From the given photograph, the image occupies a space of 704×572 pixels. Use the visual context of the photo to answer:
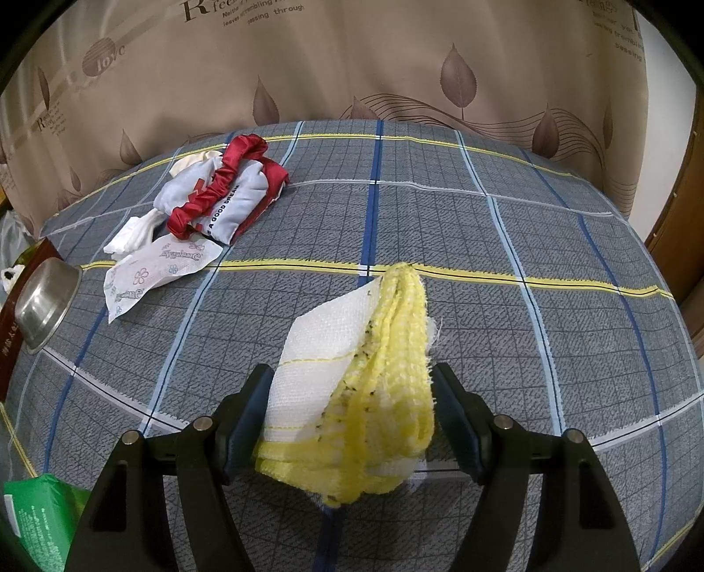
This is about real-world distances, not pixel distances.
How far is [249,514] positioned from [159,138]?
50.9 cm

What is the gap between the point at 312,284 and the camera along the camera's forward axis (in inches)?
6.16

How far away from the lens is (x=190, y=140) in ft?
1.067

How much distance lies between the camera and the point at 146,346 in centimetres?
13.3

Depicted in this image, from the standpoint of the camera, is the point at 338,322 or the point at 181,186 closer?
the point at 338,322

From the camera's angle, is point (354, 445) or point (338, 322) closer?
point (354, 445)

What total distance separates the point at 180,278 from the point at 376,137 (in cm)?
26.3

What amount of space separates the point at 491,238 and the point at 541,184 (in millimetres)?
157

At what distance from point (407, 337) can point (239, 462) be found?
70mm

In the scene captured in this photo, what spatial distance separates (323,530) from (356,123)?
0.389 meters

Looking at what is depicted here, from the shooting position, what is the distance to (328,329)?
0.353ft

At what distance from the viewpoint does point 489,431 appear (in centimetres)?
7.0

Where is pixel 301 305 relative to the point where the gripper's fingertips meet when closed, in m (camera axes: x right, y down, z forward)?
(-0.028, -0.033, 0.019)

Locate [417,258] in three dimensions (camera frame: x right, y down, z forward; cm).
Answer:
(4.2, -2.6, 16.6)

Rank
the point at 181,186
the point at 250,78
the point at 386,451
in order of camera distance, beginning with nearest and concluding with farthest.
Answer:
the point at 386,451 → the point at 181,186 → the point at 250,78

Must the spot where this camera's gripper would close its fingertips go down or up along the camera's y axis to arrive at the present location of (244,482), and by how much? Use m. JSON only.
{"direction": "down", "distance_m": 0.042}

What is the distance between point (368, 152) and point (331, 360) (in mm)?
249

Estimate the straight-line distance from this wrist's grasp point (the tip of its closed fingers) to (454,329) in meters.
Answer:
0.057

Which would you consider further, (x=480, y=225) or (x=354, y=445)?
(x=480, y=225)

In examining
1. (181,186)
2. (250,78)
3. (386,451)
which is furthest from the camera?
(250,78)

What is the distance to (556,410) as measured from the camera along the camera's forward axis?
3.88 inches

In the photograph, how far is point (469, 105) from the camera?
0.274 metres

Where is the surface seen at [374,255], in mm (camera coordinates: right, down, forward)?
(15, -28, 170)

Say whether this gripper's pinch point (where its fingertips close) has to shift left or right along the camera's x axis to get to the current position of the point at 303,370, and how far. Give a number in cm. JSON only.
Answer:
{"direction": "left", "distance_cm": 2.0}

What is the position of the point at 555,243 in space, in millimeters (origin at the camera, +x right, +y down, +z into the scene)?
(166, -45, 172)

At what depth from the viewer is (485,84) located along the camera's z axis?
0.242 metres

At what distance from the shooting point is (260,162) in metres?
0.207
